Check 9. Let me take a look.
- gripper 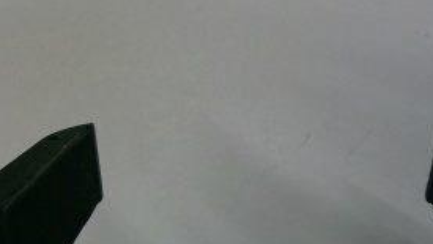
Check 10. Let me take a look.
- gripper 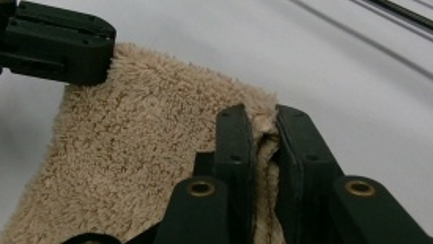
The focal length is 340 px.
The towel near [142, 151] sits 14 cm from the camera.
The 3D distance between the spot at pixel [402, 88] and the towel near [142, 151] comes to 13 cm.
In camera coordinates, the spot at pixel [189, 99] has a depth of 13 cm.
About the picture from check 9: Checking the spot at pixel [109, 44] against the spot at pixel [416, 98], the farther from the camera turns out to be the spot at pixel [109, 44].
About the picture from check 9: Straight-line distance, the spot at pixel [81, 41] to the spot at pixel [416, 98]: 20 cm.
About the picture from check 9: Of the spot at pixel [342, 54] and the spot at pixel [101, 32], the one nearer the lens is the spot at pixel [342, 54].
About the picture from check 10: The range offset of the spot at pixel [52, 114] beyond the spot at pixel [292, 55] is 3 cm.
